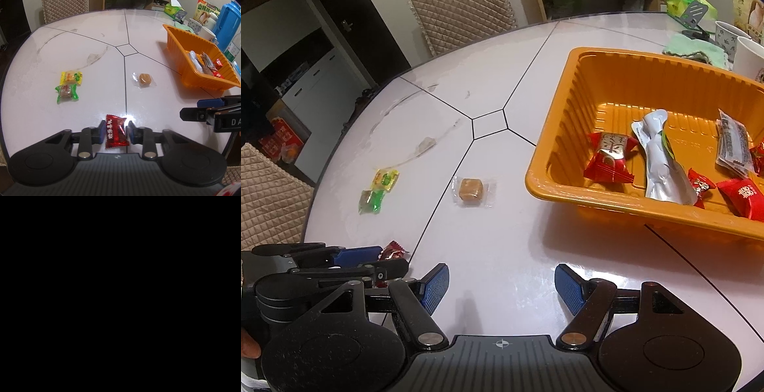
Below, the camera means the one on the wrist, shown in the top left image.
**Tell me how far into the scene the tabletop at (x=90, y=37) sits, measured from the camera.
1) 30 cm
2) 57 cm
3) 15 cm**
1

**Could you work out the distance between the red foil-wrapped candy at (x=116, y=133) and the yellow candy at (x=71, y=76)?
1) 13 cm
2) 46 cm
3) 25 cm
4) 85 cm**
1

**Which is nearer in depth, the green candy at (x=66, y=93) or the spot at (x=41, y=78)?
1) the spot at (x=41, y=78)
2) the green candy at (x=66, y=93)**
2

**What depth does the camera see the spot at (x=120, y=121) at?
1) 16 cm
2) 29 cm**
1

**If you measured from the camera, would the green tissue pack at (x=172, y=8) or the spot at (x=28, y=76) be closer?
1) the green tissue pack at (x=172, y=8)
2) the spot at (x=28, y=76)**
2

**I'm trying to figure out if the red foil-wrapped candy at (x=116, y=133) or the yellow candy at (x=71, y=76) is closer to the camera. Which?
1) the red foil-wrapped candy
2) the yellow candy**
1

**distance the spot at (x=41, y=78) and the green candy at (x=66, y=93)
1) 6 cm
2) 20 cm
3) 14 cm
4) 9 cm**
4

